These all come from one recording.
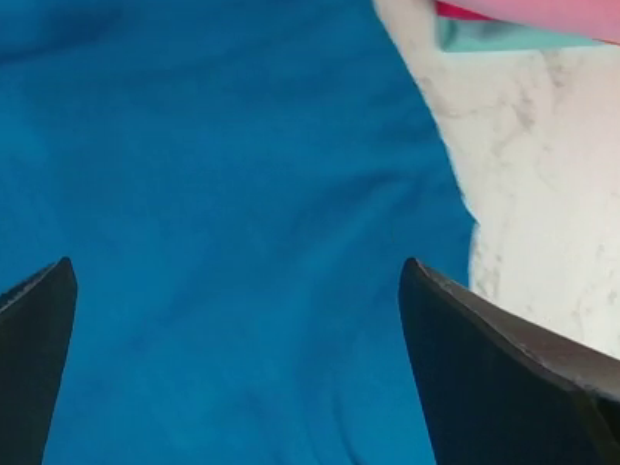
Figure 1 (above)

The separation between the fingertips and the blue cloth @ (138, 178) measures 11 cm.
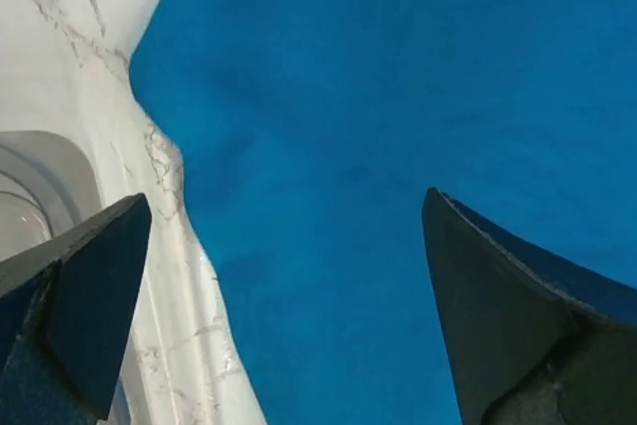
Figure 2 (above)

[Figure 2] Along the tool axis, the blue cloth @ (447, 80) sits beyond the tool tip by 11 cm.
